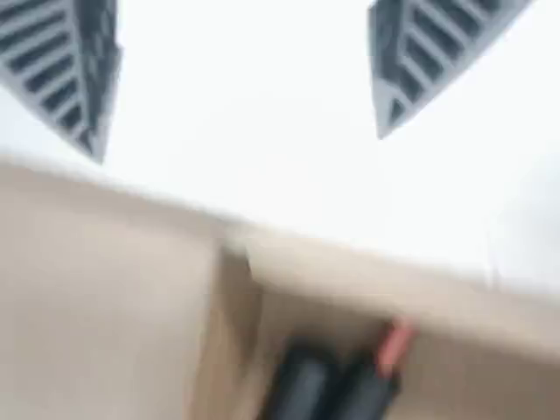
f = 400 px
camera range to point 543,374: 21.9 cm.
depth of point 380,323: 23.6 cm.
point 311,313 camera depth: 24.2 cm.
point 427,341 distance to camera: 23.1 cm.
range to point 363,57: 26.9 cm.
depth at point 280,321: 24.4 cm.
